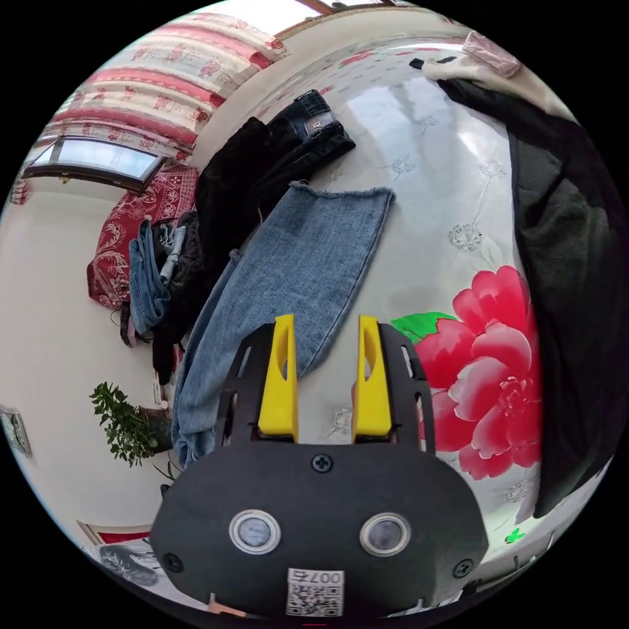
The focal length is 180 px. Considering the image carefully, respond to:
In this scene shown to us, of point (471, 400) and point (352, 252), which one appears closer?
point (471, 400)

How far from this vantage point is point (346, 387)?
0.197 metres

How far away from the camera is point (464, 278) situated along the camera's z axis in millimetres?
134

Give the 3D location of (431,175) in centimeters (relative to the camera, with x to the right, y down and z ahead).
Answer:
(13.8, -17.5, 15.2)

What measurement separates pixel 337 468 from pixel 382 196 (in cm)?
25.3

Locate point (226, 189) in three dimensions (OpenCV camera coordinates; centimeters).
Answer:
(-15.5, -22.5, 24.6)

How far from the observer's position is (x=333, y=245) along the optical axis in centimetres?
22.2

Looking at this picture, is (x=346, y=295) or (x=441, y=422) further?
(x=346, y=295)

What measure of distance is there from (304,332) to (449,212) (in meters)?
0.215

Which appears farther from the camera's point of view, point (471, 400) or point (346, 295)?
point (346, 295)

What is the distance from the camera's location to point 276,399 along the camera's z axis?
6.9cm

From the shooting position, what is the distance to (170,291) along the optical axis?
0.410m

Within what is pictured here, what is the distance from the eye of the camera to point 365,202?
0.661 feet

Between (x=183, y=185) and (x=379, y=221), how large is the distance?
4.880ft

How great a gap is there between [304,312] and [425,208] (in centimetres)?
18.8

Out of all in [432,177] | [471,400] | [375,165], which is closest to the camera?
[471,400]

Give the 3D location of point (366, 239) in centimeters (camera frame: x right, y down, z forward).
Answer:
(5.9, -9.5, 19.8)

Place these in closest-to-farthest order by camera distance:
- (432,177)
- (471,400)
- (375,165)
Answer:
(471,400)
(432,177)
(375,165)

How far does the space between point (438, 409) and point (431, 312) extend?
90 mm

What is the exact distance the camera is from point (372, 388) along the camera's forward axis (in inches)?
2.81

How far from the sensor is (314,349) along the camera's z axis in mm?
212

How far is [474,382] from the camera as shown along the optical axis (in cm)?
11.9

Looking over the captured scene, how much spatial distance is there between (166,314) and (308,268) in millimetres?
451
